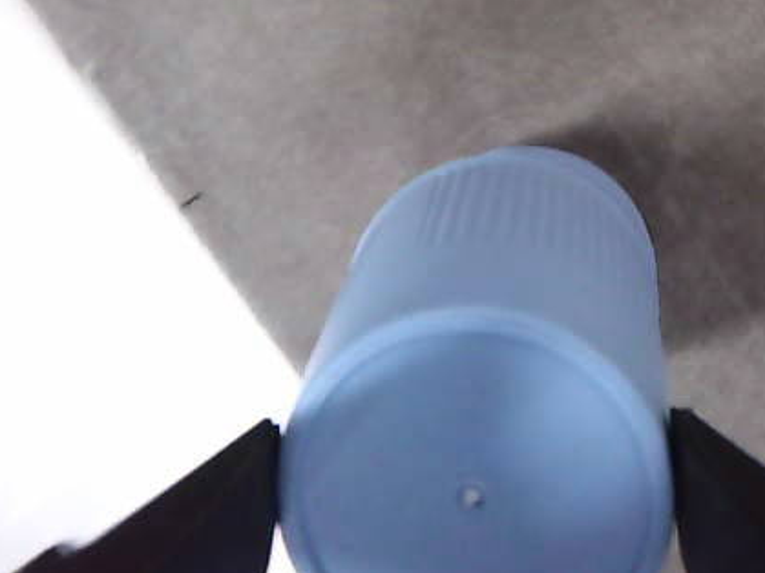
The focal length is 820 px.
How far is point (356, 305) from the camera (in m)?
0.135
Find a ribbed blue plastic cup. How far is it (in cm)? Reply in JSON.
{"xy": [479, 475], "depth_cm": 12.3}
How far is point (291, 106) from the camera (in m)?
0.285
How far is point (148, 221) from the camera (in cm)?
30.0
